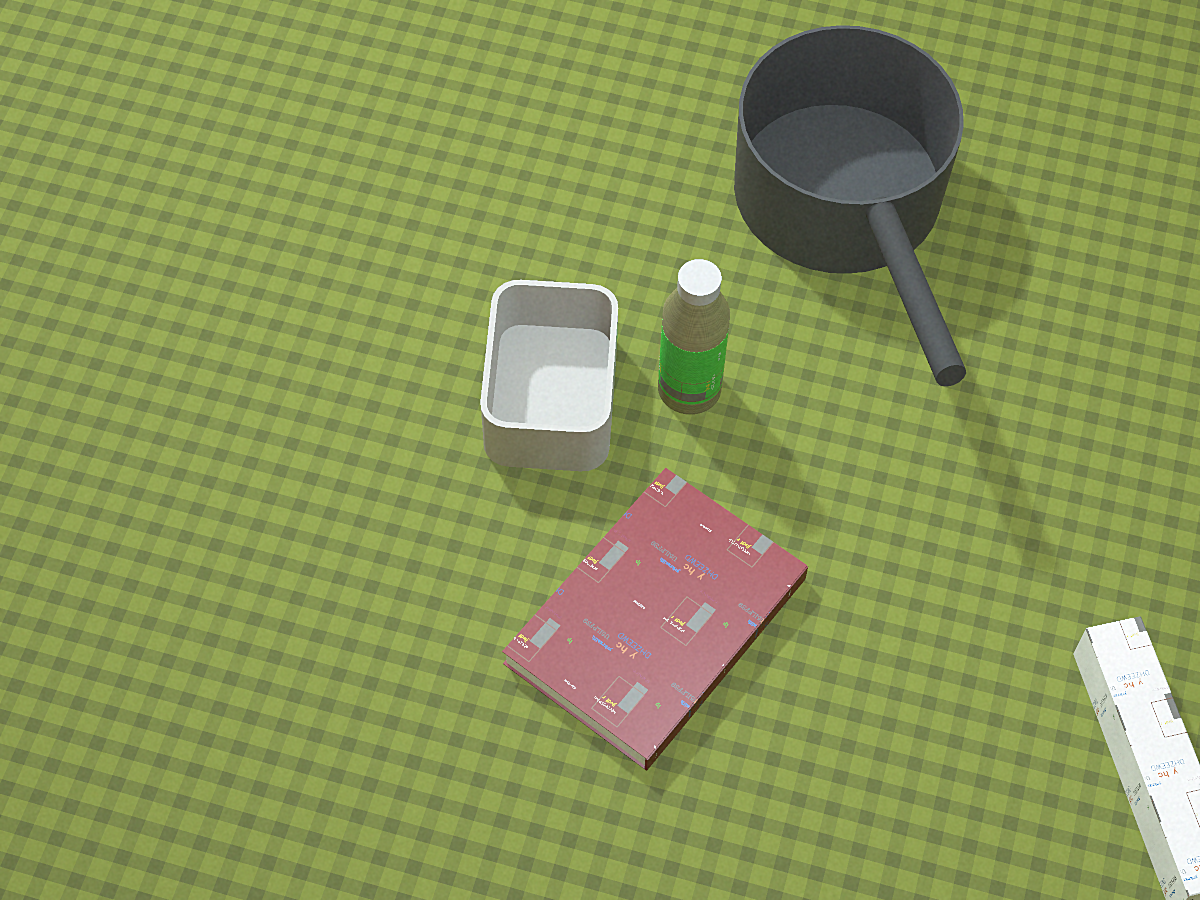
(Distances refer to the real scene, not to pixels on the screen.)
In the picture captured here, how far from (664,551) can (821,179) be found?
14.32 inches

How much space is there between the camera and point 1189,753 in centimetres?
143.1

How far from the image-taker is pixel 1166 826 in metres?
1.41

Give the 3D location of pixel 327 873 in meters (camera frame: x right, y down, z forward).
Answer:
(-0.181, 0.281, 1.430)

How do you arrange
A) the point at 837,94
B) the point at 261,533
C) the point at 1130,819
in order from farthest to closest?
the point at 837,94
the point at 261,533
the point at 1130,819

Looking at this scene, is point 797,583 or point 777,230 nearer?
point 797,583

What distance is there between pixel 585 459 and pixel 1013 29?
55.1 centimetres

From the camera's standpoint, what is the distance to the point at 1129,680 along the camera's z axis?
57.32 inches

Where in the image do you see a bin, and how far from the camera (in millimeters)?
[549,375], 1618 millimeters

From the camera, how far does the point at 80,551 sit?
5.068ft

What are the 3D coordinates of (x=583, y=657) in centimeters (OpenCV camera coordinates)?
(-1.1, 14.3, 148.5)

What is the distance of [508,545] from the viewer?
1551 millimetres

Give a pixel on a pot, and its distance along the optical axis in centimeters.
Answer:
(852, 147), 172.4 centimeters

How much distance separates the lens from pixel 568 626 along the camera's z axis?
149.6 cm

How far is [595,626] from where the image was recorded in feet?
4.91

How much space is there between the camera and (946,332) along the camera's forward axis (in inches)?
59.22

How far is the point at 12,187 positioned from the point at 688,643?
0.66 metres

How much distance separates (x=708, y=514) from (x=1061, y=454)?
27.2 centimetres

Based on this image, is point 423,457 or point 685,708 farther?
point 423,457
